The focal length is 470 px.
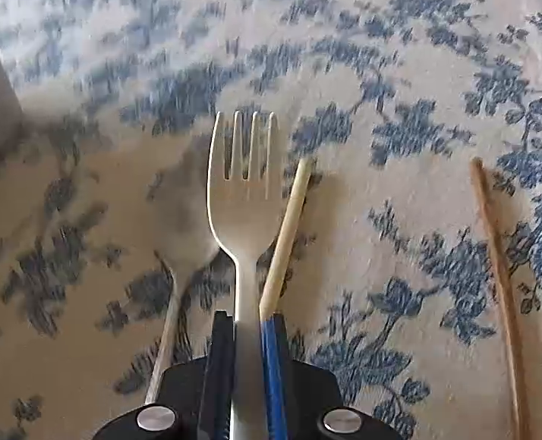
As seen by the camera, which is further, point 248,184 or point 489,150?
point 489,150

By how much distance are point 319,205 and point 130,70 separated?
5.90 inches

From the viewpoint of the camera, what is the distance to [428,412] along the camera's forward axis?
0.129 meters

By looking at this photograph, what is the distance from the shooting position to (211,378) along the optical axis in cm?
9.3

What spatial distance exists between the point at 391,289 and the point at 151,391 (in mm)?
87

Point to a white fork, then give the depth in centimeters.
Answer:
(244, 188), 15.9 centimeters

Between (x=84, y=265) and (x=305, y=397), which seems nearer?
(x=305, y=397)

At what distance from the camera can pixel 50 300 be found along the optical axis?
0.161 meters

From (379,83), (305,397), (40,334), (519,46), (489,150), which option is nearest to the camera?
(305,397)

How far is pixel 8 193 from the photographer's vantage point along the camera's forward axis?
0.656ft

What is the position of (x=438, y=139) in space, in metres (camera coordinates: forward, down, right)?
(0.204, -0.036, 0.077)

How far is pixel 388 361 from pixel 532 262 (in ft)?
0.236

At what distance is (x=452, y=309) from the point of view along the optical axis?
0.150m

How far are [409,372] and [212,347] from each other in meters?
0.069

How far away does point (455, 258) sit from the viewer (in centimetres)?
16.4

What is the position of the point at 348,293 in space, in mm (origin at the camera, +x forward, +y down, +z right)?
(157, 25, 27)

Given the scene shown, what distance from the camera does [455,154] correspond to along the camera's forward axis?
198mm

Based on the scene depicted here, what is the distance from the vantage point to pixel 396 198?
18.3cm
